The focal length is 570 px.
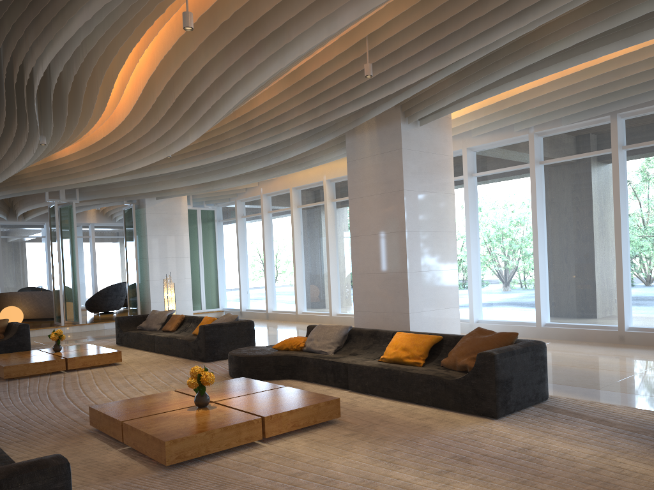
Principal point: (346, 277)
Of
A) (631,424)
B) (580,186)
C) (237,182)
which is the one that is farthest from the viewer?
(237,182)

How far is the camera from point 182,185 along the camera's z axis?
13.7m

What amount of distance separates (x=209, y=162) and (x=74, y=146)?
287cm

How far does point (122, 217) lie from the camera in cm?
2038

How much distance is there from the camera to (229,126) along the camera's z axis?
977cm

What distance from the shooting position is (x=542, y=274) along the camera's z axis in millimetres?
9694

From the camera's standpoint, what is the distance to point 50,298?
16362mm

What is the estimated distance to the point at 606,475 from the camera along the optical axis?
3488 mm

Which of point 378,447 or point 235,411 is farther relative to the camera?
point 235,411

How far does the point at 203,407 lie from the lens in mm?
4829

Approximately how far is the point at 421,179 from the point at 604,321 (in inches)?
147

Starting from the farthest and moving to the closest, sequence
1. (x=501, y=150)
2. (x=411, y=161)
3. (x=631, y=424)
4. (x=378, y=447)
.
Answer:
(x=501, y=150) → (x=411, y=161) → (x=631, y=424) → (x=378, y=447)

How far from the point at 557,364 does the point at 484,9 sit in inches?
171

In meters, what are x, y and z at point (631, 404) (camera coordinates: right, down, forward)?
(2.61, 1.16, 5.18)

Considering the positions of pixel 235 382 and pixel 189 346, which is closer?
pixel 235 382

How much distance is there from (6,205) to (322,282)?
37.7 feet

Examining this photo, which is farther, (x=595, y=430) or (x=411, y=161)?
(x=411, y=161)

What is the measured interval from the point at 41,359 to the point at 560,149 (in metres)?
8.78

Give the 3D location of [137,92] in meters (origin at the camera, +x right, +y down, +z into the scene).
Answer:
(-2.99, -2.66, 8.11)

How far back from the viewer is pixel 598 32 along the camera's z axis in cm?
544

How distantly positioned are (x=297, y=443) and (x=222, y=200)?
1364cm

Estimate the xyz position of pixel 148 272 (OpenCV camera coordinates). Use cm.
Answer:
(-551, -14, 1575)

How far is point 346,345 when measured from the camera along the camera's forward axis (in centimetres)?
713
